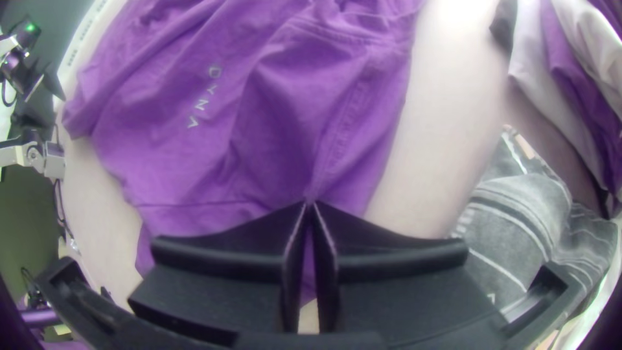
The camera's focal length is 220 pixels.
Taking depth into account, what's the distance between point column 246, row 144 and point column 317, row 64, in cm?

6.1

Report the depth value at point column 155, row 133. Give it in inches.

6.0

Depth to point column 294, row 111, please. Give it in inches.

4.4

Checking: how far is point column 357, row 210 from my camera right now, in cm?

11.6

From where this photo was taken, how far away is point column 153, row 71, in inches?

5.8

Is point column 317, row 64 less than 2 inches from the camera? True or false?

False.

